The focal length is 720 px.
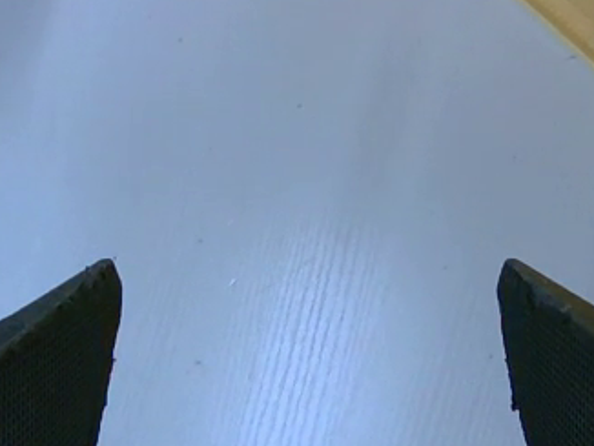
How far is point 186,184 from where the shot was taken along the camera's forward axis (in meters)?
0.42

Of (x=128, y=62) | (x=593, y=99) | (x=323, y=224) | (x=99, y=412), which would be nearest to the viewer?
(x=99, y=412)

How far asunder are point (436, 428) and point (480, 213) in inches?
4.21

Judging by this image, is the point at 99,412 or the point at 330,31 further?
the point at 330,31

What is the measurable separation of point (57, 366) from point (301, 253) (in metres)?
0.27

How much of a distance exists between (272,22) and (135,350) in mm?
205

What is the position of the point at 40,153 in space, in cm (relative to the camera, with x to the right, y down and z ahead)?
(-16.4, -4.5, 45.9)

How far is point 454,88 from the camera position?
366 mm

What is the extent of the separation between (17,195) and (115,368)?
0.439ft

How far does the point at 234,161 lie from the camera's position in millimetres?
408

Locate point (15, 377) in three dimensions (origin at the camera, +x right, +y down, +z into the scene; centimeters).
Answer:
(-3.9, 2.1, 10.0)

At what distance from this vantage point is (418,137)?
0.37m

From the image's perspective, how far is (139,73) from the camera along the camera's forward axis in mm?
439

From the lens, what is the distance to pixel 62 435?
0.12 metres

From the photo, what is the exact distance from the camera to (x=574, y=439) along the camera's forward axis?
107mm

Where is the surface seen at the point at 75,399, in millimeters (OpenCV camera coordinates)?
(-38, 30, 124)

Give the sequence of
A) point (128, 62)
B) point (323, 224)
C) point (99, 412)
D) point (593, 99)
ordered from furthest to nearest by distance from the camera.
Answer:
1. point (128, 62)
2. point (323, 224)
3. point (593, 99)
4. point (99, 412)

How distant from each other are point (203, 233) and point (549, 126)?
0.643 ft

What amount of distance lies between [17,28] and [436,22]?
287mm

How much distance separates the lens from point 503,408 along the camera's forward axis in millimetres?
340

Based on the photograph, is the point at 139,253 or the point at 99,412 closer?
the point at 99,412

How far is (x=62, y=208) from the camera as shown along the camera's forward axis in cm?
44.7
